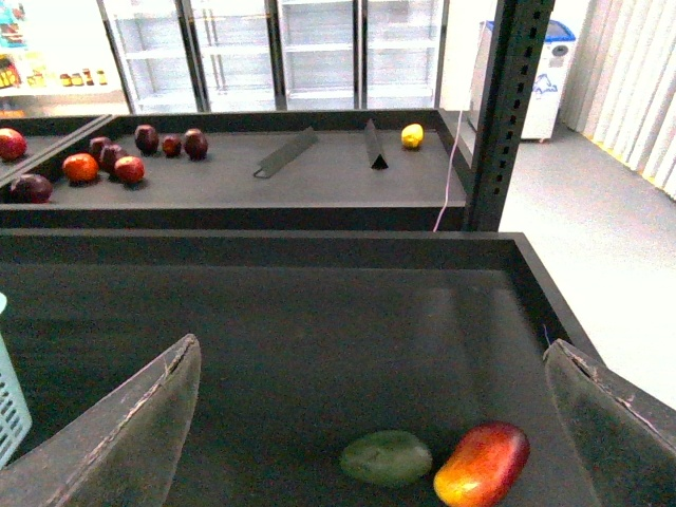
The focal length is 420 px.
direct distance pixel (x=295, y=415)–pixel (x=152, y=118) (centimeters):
135
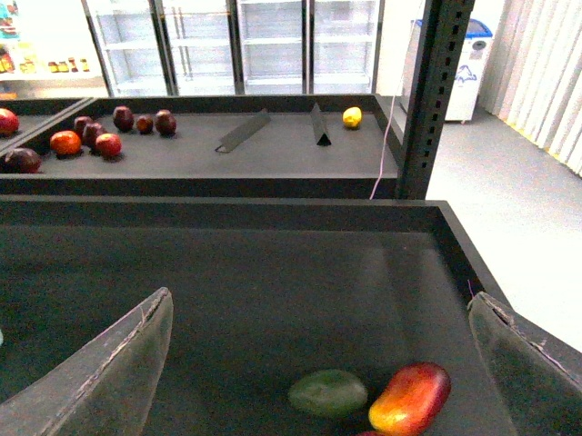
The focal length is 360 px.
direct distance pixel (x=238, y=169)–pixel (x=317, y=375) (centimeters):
73
